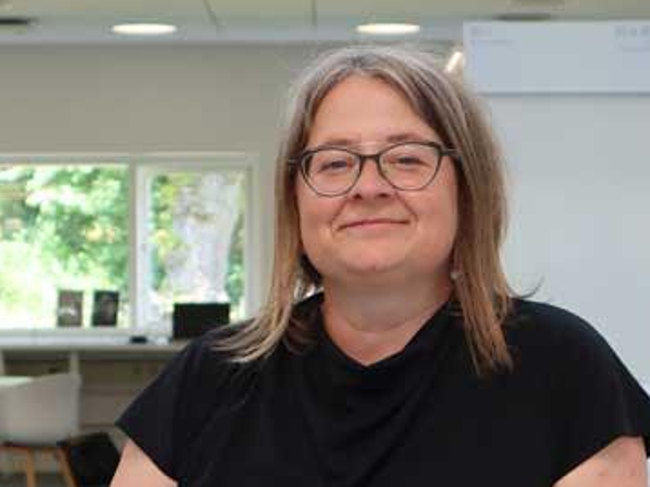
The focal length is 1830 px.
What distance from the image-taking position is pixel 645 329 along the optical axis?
235 inches

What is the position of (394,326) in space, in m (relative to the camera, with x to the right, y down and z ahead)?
(0.08, 0.10, 2.17)

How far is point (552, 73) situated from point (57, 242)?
30.8 ft

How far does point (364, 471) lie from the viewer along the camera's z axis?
6.69 feet

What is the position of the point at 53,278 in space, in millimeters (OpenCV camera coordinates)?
(-2182, 289, 14901)

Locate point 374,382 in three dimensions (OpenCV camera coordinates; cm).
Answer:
(6, 16, 212)

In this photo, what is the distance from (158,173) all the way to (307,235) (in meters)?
12.9

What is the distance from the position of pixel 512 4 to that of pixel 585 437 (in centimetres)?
1046

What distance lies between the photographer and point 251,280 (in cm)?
1488

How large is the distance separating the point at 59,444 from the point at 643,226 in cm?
626

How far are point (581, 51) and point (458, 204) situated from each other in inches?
152

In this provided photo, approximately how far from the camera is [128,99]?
48.6 feet

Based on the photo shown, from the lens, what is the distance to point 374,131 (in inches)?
82.8

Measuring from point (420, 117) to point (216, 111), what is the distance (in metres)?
12.7

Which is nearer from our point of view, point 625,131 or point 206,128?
point 625,131

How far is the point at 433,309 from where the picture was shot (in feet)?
7.17

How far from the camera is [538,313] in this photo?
218 centimetres

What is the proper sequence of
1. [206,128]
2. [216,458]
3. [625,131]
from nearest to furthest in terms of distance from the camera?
[216,458]
[625,131]
[206,128]

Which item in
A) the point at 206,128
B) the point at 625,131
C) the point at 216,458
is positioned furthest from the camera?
the point at 206,128

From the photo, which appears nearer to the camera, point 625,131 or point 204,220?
point 625,131

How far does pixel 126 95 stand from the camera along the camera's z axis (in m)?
14.8

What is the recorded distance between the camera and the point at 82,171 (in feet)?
48.9
